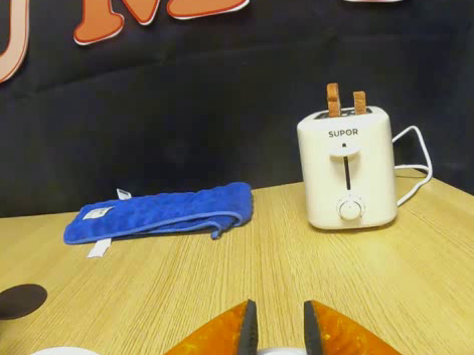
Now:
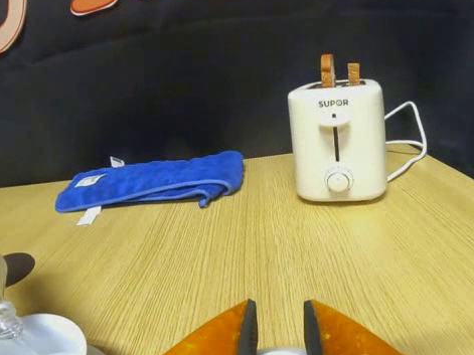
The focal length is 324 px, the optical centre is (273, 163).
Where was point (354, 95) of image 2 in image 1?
[363, 124]
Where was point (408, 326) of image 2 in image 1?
[432, 343]
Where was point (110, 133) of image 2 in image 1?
[117, 165]
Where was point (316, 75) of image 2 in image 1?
[323, 105]
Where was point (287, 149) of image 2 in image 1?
[297, 178]
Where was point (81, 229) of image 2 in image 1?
[92, 261]
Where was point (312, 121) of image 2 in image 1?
[322, 151]
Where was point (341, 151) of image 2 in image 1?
[352, 179]
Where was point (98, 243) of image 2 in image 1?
[111, 276]
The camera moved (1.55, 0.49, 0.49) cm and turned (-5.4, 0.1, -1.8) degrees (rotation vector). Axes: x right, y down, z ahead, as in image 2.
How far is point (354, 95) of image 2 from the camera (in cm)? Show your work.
In image 1: (363, 124)
Lens distortion: too large to triangulate
Depth ~ 40.8 cm
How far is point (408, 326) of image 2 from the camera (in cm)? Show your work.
In image 1: (432, 343)
Lens distortion: too large to triangulate
Depth ~ 20.6 cm
